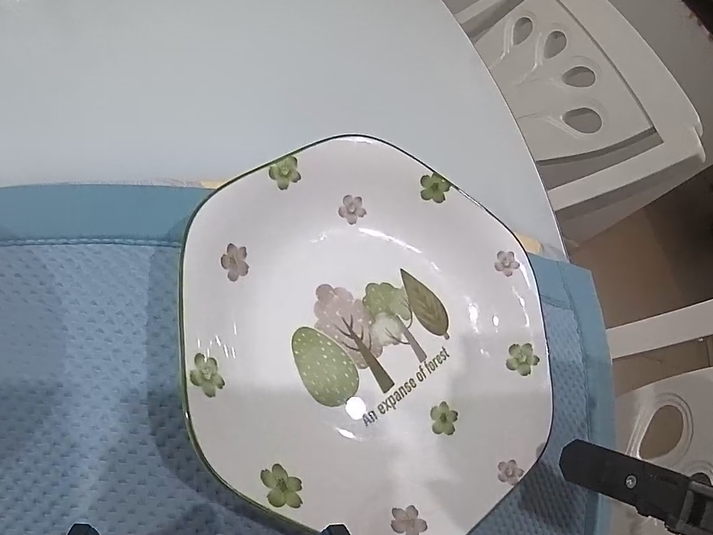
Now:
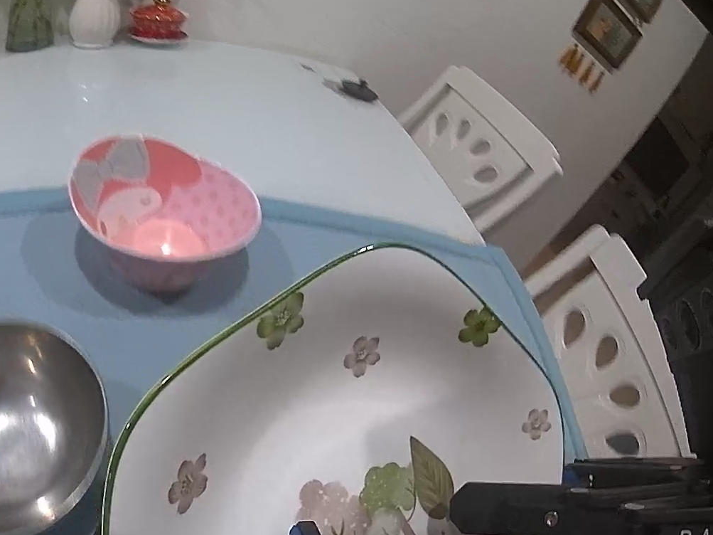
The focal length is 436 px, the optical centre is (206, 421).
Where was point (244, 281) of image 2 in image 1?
out of view
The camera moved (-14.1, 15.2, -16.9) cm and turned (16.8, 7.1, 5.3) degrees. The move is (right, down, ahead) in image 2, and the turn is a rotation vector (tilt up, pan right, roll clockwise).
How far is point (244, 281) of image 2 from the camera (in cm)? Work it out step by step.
Match in image 1: out of view, so can't triangulate
Estimated depth ≈ 31.9 cm
